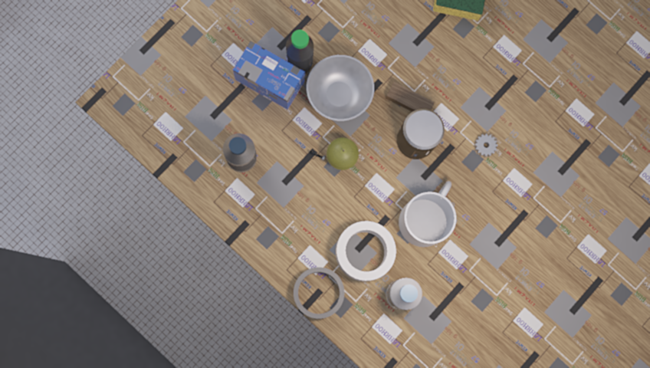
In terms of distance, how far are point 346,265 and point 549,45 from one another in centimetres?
58.8

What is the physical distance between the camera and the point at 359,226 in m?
1.552

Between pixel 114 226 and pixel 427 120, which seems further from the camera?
pixel 114 226

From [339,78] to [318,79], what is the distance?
0.139ft

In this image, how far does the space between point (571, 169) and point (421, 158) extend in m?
0.290

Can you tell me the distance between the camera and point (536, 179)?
1.626 m

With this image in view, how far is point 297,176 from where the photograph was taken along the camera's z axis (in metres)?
1.610

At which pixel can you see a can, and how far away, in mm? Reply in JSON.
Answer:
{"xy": [420, 133], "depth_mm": 1518}

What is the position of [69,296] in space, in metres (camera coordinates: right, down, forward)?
(-0.618, 0.272, 2.071)

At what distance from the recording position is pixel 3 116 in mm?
2516

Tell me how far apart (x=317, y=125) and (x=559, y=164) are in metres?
0.466

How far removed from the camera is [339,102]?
163.0 cm

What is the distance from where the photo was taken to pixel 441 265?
1595 mm

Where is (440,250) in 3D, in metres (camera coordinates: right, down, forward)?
(0.216, 0.124, 1.599)

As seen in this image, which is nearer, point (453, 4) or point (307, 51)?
point (307, 51)

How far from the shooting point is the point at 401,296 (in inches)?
57.77

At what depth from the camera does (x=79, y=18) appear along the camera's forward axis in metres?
2.568

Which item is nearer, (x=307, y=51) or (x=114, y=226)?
(x=307, y=51)
